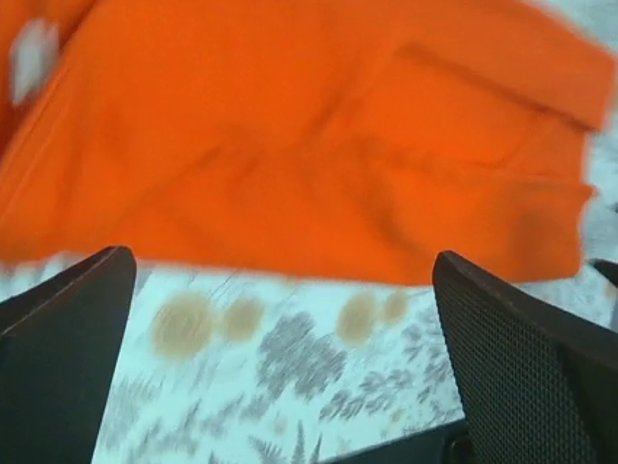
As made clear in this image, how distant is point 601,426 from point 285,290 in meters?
0.302

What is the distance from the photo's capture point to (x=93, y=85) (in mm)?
247

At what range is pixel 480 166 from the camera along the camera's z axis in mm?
476

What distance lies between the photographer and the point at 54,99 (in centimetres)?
23.3

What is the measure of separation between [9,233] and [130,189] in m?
0.065

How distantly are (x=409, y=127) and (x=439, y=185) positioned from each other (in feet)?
0.200

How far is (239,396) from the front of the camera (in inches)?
14.33

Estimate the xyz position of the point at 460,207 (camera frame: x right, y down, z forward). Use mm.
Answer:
(123, -21, 469)

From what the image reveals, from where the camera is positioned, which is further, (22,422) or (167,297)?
(167,297)

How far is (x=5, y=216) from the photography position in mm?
214

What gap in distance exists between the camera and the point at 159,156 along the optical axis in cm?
28.0

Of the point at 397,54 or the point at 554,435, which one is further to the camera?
the point at 397,54

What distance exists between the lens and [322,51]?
0.334m

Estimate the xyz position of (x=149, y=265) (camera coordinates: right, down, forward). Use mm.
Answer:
(-85, 18, 301)

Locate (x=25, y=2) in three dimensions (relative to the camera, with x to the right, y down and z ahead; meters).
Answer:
(-0.120, -0.097, 0.228)

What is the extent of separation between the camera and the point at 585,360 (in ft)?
0.267

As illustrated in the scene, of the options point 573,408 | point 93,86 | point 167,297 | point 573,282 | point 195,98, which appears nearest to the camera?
point 573,408

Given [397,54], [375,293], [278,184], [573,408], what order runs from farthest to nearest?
[375,293]
[397,54]
[278,184]
[573,408]

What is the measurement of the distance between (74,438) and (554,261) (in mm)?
574

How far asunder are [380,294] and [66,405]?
1.121ft

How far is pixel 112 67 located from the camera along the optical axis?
252mm

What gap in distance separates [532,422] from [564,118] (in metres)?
0.512

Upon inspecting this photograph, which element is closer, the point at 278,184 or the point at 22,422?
the point at 22,422
